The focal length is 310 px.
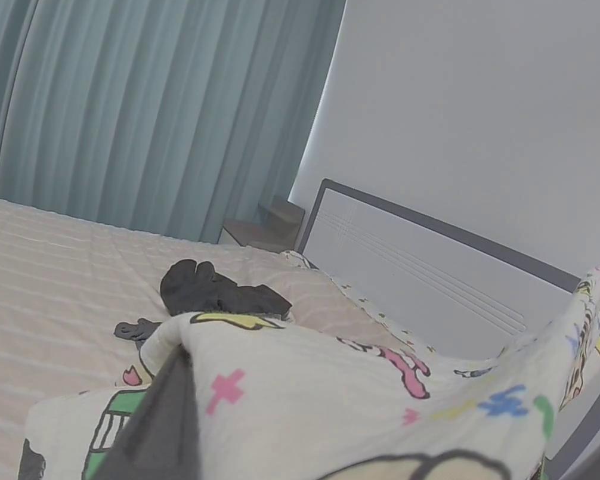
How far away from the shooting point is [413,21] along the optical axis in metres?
1.25

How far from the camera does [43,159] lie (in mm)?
1113

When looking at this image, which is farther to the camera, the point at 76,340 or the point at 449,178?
the point at 449,178

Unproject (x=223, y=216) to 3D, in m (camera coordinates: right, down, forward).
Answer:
(-0.452, -0.135, 1.823)

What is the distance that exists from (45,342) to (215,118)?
1365mm

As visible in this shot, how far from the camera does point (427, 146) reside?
119.3 cm

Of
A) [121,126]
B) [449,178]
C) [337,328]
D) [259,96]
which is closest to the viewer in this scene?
[337,328]

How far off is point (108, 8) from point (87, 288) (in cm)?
131.6

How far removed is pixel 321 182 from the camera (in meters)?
1.73

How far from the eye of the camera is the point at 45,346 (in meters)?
0.48

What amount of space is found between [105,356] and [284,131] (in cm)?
158.5

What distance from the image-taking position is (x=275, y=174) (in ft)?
6.17

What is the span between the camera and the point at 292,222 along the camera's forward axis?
69.90 inches

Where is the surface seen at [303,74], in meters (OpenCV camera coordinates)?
(0.061, -0.976, 1.717)

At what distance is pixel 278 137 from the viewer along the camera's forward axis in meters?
1.80

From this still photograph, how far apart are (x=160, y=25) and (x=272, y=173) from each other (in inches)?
42.01

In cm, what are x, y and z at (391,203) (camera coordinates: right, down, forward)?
(38.1, -14.3, 130.1)

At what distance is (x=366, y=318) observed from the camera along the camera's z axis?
1.03m

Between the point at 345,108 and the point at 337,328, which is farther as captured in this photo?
the point at 345,108

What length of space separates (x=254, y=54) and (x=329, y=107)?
53.5cm

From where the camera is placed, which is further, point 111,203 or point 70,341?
point 111,203

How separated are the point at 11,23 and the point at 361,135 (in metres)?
1.82

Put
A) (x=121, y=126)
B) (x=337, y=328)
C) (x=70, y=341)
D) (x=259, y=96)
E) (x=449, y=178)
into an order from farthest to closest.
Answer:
(x=259, y=96) > (x=121, y=126) > (x=449, y=178) > (x=337, y=328) > (x=70, y=341)
